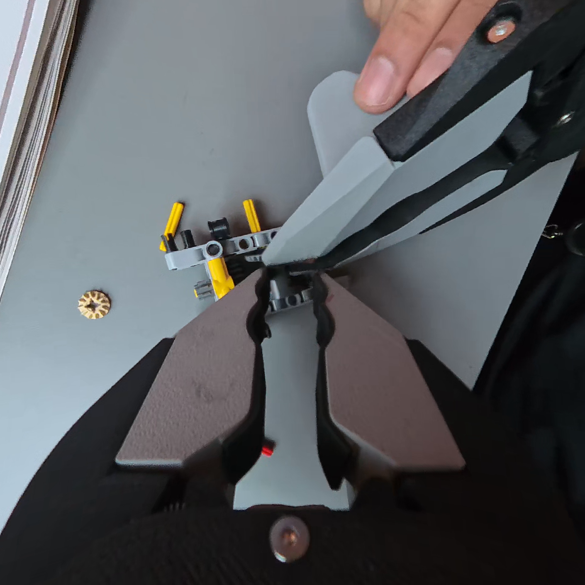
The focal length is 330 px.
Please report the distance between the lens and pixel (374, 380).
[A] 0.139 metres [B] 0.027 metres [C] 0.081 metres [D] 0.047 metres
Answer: [C] 0.081 metres
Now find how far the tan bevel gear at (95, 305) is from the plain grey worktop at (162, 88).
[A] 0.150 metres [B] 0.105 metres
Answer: [B] 0.105 metres
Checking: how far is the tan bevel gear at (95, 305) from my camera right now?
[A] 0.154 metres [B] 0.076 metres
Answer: [A] 0.154 metres
